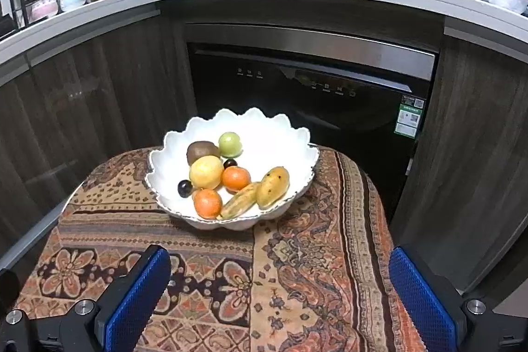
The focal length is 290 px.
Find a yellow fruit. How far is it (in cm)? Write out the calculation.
Position in the image: (206, 169)
Edges: (189, 172), (222, 172)
Size in pixels = 222 - 189 = 33 px
Actual size ≈ 5.4 cm
Depth = focal length * actual size / size in pixels = 290 * 5.4 / 33 = 47.5 cm
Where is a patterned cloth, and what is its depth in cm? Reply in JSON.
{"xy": [281, 336], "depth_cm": 29.2}
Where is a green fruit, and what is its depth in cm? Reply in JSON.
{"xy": [230, 144], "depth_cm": 53.1}
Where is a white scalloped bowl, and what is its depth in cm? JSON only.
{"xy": [271, 142], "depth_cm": 54.7}
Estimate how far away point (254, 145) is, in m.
0.558
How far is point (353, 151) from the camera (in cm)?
62.3
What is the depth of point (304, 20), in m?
0.499
